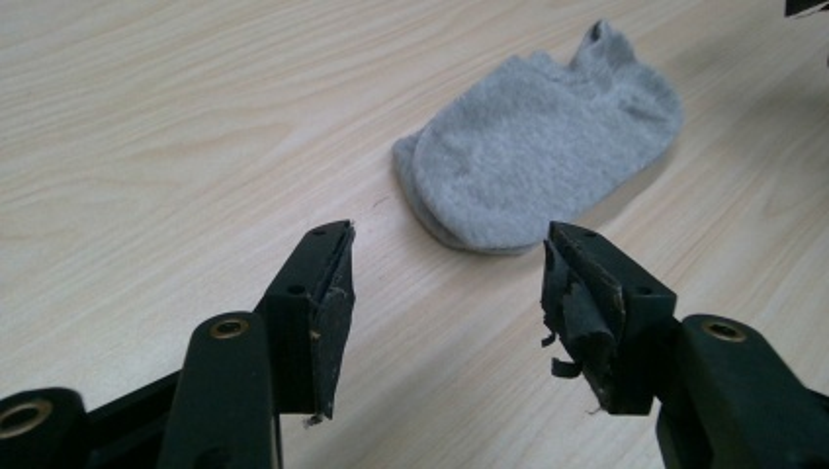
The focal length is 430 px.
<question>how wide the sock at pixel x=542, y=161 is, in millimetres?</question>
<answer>75 mm</answer>
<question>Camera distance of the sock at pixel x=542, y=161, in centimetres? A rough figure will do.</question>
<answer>19 cm</answer>
